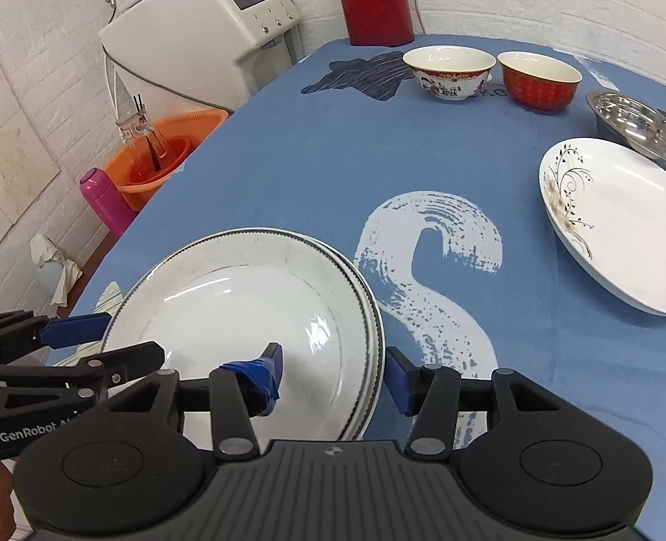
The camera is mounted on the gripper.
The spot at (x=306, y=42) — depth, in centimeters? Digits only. 68.4
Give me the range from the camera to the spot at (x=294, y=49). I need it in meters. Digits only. 0.707
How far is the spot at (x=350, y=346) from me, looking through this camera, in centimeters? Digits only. 14.4
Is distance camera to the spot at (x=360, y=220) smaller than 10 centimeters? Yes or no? No.
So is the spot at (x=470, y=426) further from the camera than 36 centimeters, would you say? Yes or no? No.
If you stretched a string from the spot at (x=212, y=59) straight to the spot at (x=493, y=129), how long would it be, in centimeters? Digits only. 57.7
